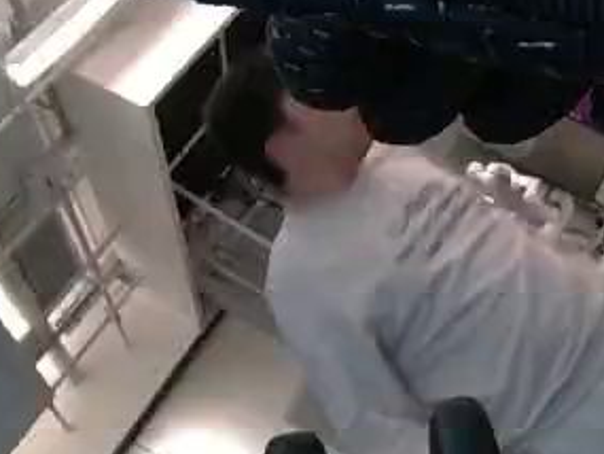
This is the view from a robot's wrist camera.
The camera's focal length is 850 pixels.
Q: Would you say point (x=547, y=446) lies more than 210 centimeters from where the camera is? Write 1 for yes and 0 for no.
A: 0
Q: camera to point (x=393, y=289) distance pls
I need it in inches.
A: About 37.6 inches.
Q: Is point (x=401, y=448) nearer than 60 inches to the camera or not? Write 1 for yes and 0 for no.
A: 1
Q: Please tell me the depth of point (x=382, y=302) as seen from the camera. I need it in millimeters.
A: Roughly 957 millimeters.
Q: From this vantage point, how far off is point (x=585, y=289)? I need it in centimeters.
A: Estimated at 99.1 centimeters.
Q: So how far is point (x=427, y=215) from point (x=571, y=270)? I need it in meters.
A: Close to 0.188 meters.
